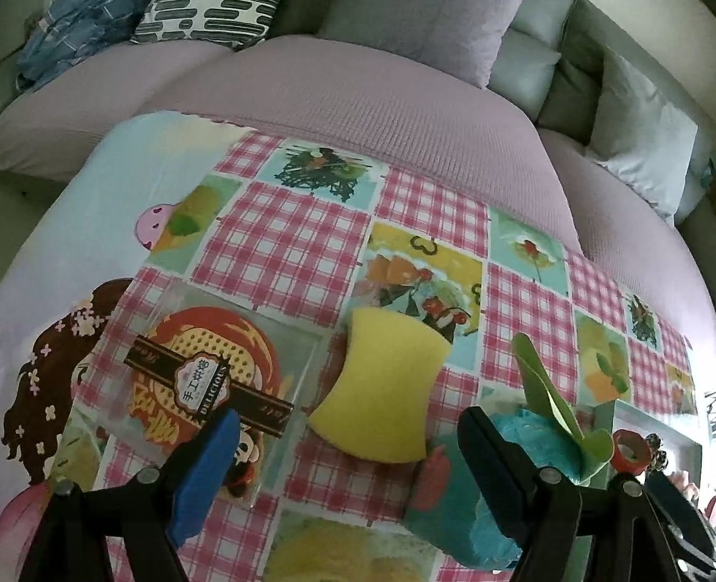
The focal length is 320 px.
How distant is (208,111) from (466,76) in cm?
56.3

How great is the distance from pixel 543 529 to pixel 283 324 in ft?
0.681

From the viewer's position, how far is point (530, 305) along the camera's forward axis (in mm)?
292

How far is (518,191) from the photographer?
41.2 centimetres

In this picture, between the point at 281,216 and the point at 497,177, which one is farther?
the point at 497,177

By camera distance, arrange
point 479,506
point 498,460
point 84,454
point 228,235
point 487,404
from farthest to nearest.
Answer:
point 228,235, point 487,404, point 84,454, point 479,506, point 498,460

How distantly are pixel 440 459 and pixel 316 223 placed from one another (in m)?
0.214

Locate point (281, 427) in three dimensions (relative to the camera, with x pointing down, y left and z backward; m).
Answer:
(0.063, 0.035, -0.137)

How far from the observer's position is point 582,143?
0.676 m

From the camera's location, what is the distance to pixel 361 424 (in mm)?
177

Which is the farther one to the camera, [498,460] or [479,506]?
[479,506]

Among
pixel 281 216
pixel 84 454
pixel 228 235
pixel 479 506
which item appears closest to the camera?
pixel 479 506

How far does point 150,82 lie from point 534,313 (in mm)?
729

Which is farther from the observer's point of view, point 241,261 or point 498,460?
point 241,261

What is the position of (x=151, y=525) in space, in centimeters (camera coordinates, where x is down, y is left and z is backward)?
(5.2, 4.7, -4.7)

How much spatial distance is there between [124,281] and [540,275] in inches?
15.99

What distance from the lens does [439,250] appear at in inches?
11.68

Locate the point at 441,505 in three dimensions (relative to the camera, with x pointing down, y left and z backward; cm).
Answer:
(10.7, -4.3, -13.2)

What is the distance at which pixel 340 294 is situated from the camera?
0.815ft

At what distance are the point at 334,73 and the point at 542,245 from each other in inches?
17.51

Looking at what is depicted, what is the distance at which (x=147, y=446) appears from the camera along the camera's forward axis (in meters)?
0.119

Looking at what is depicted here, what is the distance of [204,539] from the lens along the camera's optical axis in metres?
0.140

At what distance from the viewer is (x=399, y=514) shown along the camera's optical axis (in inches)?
6.91
